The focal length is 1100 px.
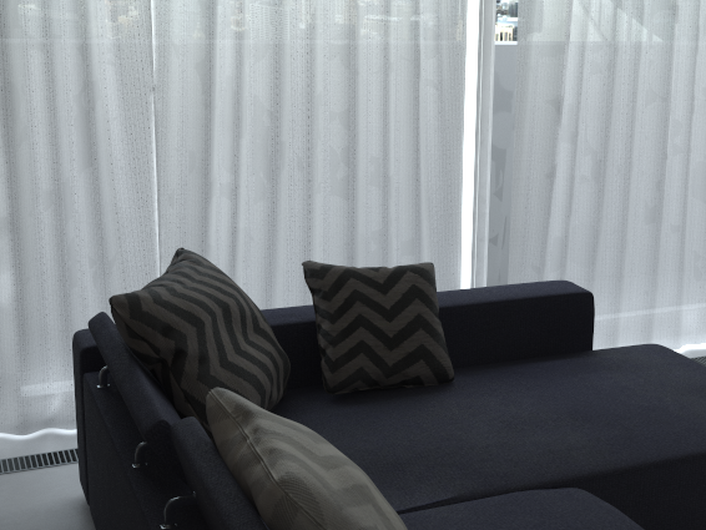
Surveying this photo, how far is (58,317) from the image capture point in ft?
12.0

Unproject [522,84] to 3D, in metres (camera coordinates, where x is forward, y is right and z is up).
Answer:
(3.98, 0.62, 0.66)

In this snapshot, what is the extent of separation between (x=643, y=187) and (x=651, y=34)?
60 centimetres

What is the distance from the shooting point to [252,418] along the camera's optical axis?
2.06m

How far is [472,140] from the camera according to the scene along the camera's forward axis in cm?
414

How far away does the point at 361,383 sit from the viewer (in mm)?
3132

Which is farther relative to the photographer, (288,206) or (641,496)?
(288,206)

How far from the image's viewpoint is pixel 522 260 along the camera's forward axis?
418 centimetres

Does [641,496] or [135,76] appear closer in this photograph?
[641,496]

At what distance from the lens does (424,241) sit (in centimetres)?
405

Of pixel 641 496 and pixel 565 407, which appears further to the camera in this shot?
pixel 565 407

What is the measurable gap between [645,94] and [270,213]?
1571mm

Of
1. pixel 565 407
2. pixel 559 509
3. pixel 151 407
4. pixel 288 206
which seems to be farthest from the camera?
pixel 288 206

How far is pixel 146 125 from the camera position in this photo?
3610 millimetres

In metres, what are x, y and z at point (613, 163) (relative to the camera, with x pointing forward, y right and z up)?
(4.23, 1.02, 0.40)

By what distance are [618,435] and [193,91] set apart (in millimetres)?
1761

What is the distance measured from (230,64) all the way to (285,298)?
2.76 feet

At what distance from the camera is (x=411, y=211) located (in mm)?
3990

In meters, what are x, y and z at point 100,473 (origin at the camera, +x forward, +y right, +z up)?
(2.82, -0.62, -0.52)

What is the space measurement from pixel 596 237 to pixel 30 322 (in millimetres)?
2077

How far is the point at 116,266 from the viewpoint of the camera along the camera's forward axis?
3.69 metres

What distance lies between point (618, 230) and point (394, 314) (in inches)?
57.0

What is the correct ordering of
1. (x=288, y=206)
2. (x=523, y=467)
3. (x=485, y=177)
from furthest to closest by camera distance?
(x=485, y=177), (x=288, y=206), (x=523, y=467)
